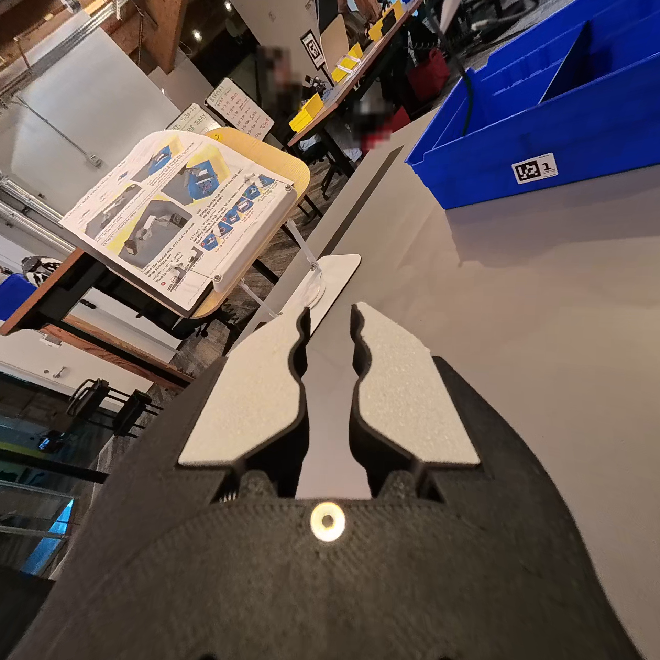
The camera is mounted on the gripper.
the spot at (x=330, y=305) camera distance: 0.51 m
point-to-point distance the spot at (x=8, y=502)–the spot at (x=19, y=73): 4.47 m
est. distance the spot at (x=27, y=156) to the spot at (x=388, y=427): 5.07 m
